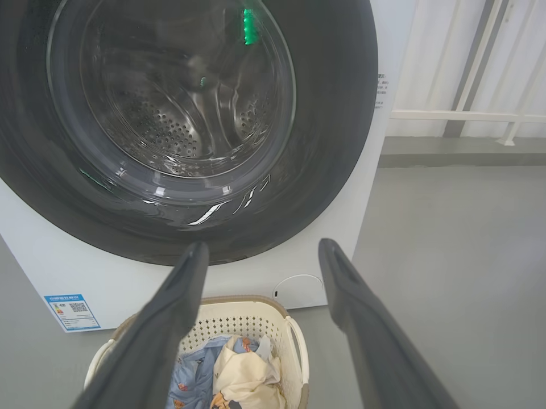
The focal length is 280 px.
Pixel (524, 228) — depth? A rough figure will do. It's about 0.93 m away.
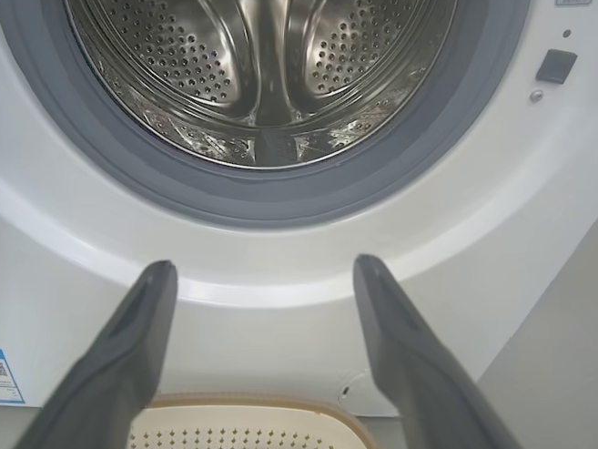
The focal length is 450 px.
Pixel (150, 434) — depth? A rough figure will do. It's about 0.42 m away.
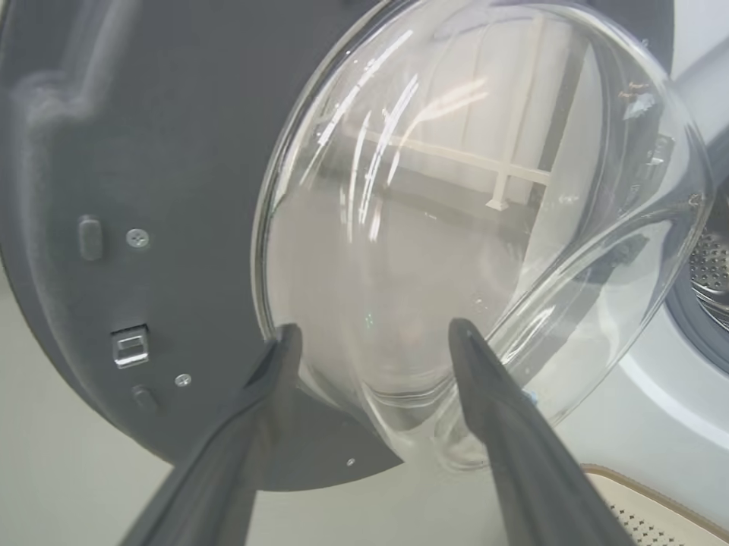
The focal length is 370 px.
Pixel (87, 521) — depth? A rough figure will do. It's about 0.48 m away.
